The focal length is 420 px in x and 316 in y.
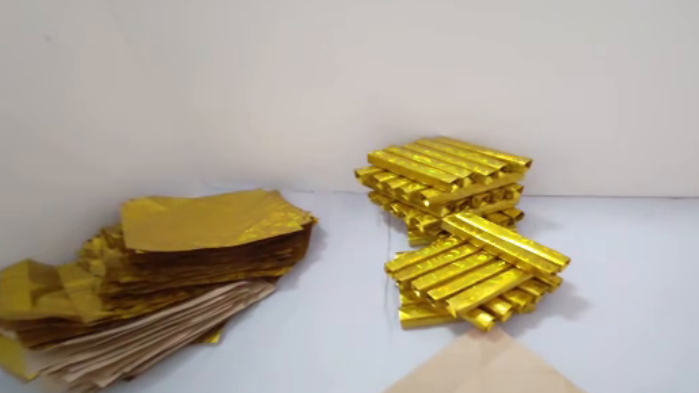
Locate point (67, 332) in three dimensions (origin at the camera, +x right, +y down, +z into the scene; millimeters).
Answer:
(-219, 144, 406)

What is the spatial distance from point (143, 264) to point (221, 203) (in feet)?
0.440

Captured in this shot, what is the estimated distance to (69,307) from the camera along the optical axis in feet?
1.459

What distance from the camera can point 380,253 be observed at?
20.12 inches

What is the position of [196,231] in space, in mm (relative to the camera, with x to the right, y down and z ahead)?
(-154, 47, 495)

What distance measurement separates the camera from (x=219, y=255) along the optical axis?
0.486 metres

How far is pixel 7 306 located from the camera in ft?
1.453

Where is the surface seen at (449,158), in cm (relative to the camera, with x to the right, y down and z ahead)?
(11.7, -6.0, 47.9)

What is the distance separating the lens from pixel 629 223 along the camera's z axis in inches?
18.77

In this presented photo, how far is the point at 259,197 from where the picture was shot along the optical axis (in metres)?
0.614

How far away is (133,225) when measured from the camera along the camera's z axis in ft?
1.658

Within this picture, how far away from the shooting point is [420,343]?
0.395 metres

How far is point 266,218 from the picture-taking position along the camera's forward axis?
21.47 inches

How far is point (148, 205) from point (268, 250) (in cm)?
16.2

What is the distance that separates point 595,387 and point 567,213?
0.906 ft
